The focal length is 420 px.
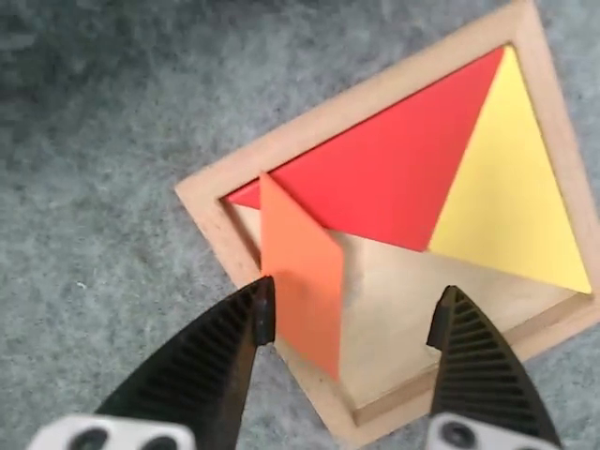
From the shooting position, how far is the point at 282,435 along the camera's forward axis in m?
0.170

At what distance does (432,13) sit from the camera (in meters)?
0.137

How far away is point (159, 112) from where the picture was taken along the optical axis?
136 mm

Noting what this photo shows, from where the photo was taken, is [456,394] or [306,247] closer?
[456,394]

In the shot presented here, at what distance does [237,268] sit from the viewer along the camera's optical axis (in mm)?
143

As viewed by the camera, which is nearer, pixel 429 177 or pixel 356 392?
pixel 429 177

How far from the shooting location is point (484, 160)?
14.5 cm

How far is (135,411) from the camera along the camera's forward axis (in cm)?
7.8

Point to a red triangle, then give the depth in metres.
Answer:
[394,169], 0.142 metres

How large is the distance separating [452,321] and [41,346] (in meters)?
0.137

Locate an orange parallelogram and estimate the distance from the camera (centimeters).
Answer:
(306, 280), 14.1 centimeters

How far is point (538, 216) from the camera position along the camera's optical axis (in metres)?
0.154

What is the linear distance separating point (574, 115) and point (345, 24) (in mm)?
89

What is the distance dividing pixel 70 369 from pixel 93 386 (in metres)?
0.010

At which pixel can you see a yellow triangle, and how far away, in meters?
(506, 188), 0.149 meters

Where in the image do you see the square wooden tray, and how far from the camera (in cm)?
(216,208), 13.6 cm

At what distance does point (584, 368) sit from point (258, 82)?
0.180 m

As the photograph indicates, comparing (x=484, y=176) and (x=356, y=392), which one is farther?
(x=356, y=392)

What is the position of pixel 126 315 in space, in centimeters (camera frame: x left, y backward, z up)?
(6.4, -14.9, -3.2)

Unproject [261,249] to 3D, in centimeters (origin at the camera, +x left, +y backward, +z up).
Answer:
(1.7, -14.8, -0.9)

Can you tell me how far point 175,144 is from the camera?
13.9cm
